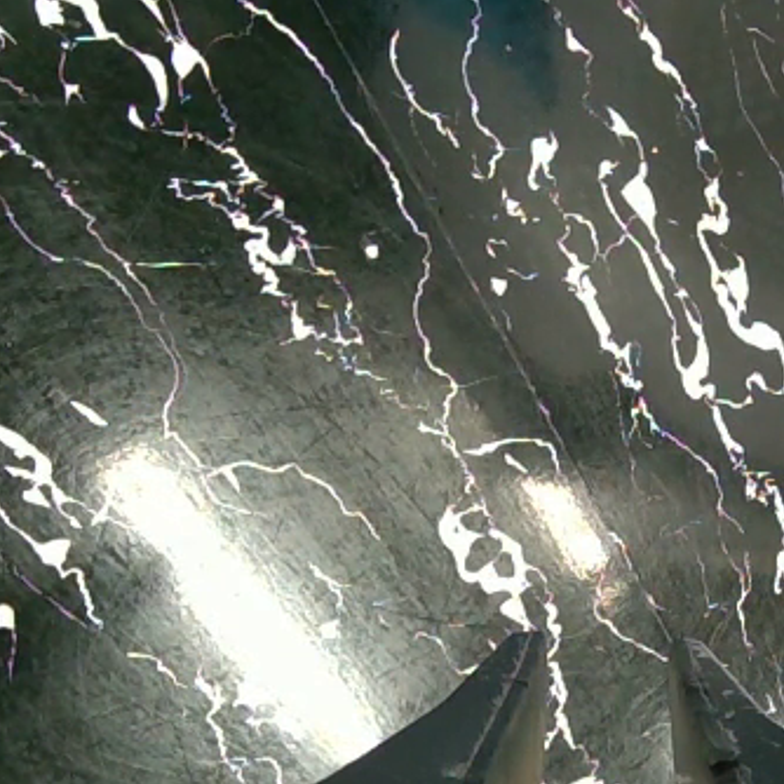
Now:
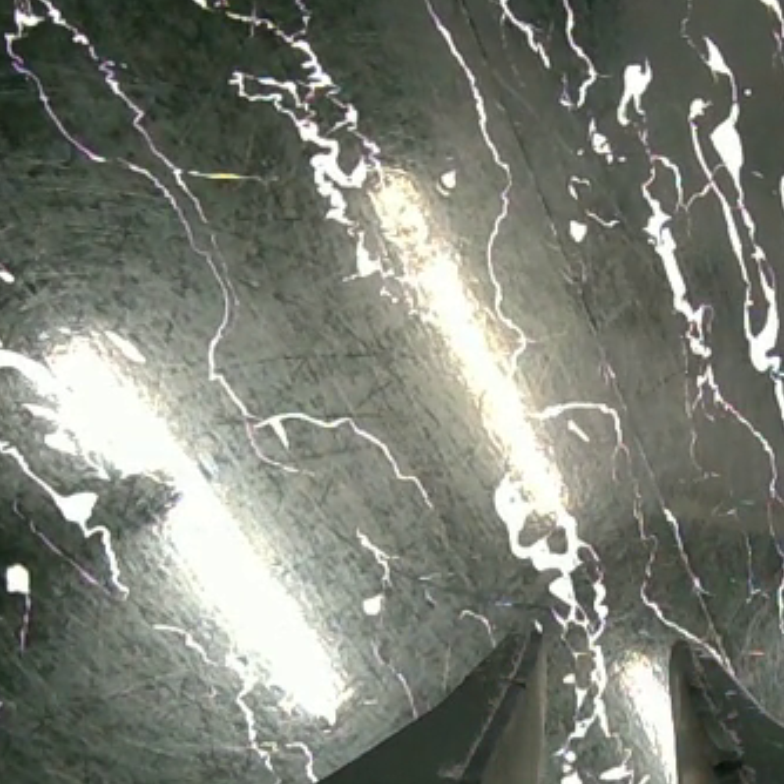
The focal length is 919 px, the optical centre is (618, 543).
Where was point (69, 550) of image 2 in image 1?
[48, 590]
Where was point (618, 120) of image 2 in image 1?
[529, 186]
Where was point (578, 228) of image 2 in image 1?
[499, 284]
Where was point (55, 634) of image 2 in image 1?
[38, 664]
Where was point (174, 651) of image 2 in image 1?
[147, 676]
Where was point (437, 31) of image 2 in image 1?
[351, 127]
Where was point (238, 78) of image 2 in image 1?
[175, 183]
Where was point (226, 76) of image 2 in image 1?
[164, 182]
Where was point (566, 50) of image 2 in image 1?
[474, 131]
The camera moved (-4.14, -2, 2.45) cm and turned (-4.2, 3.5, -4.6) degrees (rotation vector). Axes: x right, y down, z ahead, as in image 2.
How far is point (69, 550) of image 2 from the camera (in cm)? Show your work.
Match in image 1: (48, 590)
Lens distortion: small
Corrected for the turn = (48, 590) rotated by (4.2, -3.5, 4.6) degrees = (-33, 473)
Disparity in x = -33 − 69 = -102 px
Pixels from centre = -33 − 618 = -651 px
Depth = (focal length × move right − pixels from centre × move ahead) ÷ disparity = (919 × (-4.14) − (-651) × 2.45) ÷ (-102) = (-3804.66 − (-1594.95)) ÷ (-102) = -2209.71 ÷ (-102) = 21.7 cm
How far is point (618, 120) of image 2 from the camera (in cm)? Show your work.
Match in image 1: (529, 186)
Lens distortion: small
Corrected for the turn = (529, 186) rotated by (4.2, -3.5, 4.6) degrees = (501, 95)
Disparity in x = 501 − 618 = -117 px
Pixels from centre = 501 − 618 = -117 px
Depth = (focal length × move right − pixels from centre × move ahead) ÷ disparity = (919 × (-4.14) − (-117) × 2.45) ÷ (-117) = (-3804.66 − (-286.65)) ÷ (-117) = -3518.01 ÷ (-117) = 30.1 cm
